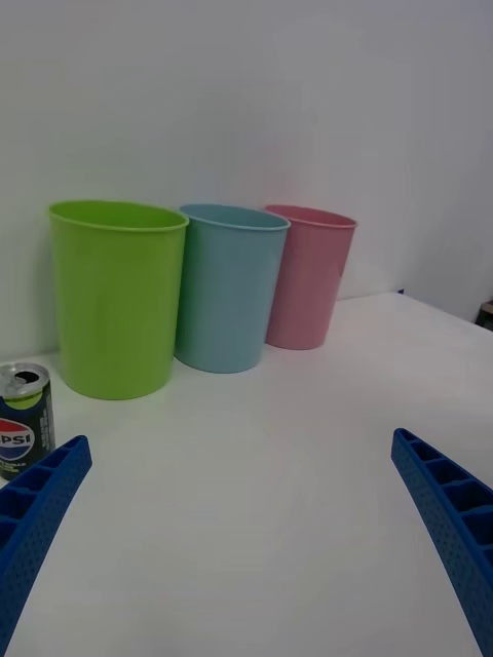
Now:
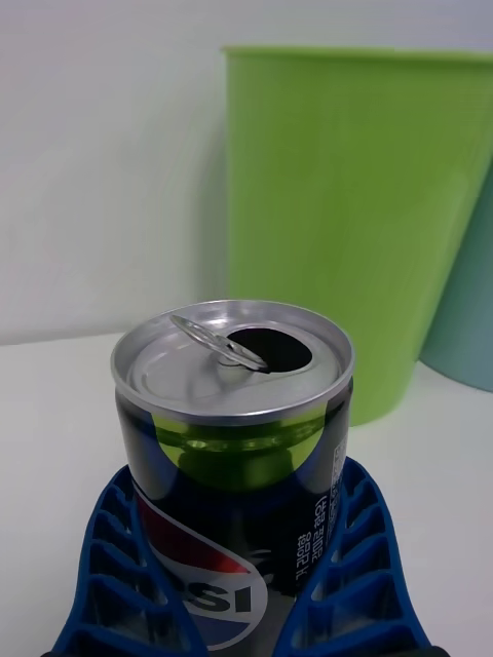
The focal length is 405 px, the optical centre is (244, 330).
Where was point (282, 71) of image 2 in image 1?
[76, 232]
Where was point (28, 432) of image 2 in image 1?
out of view
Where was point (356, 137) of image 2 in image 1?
[112, 258]
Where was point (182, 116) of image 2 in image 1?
[20, 231]
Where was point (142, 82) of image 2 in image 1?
out of view
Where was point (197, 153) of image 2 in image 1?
[31, 251]
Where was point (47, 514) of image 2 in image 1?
out of view
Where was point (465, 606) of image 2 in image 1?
[181, 452]
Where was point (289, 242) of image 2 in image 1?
[88, 302]
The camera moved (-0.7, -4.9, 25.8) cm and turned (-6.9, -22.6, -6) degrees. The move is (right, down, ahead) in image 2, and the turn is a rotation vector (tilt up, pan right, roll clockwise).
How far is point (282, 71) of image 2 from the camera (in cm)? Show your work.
Match in image 1: (76, 232)
Lens distortion: small
Corrected for the turn = (76, 232) rotated by (6.9, 22.6, 6) degrees = (255, 179)
Shift in y = 179 - 71 = 108 px
Pixels from centre = 179 - 330 = -151 px
Depth = (focal length × move down - pixels from centre × move ahead) / shift = (405 × (-4.9) - (-151) × 25.8) / 108 = (-1984.5 - (-3895.8)) / 108 = 1911.3 / 108 = 17.7 cm
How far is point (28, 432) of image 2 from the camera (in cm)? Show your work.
Match in image 1: out of view, so can't triangulate
Depth ≈ 27.4 cm
